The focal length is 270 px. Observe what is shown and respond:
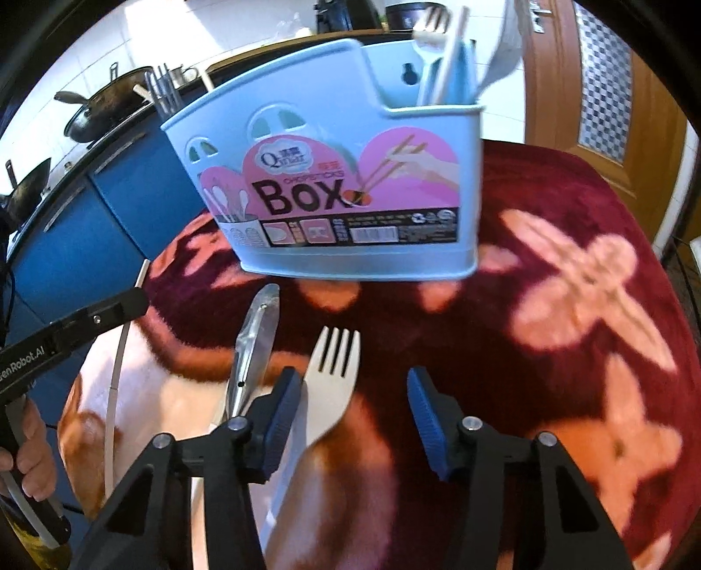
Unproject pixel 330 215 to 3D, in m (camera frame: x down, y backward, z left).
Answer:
(-0.050, -0.144, 0.012)

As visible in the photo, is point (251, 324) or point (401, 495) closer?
point (401, 495)

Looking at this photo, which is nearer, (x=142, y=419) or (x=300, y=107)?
(x=300, y=107)

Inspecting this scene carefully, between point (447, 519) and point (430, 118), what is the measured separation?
16.4 centimetres

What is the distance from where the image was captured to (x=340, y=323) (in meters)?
0.153

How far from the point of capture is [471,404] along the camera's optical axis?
10.6cm

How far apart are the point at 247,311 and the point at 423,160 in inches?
5.68

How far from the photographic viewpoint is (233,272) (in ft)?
0.714

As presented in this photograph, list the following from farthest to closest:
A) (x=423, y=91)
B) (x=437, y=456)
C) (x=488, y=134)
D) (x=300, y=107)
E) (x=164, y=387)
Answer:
(x=488, y=134) > (x=164, y=387) > (x=423, y=91) > (x=300, y=107) > (x=437, y=456)

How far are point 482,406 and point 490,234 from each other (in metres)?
0.131

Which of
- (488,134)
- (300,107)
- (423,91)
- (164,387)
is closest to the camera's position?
(300,107)

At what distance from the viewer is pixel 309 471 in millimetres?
101

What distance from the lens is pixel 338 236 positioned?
0.511 ft

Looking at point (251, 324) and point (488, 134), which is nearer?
point (251, 324)

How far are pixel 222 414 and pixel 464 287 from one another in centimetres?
15.8

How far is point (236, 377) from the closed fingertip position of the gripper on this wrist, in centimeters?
6.5

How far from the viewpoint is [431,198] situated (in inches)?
4.87

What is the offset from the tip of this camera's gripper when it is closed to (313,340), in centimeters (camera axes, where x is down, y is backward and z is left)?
(-1.6, -1.9, 2.2)

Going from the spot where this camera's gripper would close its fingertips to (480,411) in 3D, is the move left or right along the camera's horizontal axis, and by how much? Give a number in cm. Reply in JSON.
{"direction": "right", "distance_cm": 5.6}

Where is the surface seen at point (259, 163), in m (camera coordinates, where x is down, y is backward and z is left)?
(-0.075, -0.123, 0.049)

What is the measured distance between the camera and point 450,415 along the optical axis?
0.082m

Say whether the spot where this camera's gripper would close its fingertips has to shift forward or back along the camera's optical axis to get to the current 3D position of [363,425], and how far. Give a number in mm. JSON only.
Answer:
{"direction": "back", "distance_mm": 19}

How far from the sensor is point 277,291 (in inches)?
6.98

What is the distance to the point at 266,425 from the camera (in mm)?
78

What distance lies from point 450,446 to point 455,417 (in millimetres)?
13

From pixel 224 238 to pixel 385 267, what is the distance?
19.3cm

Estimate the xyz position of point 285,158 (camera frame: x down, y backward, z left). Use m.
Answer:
(-0.073, -0.117, 0.033)
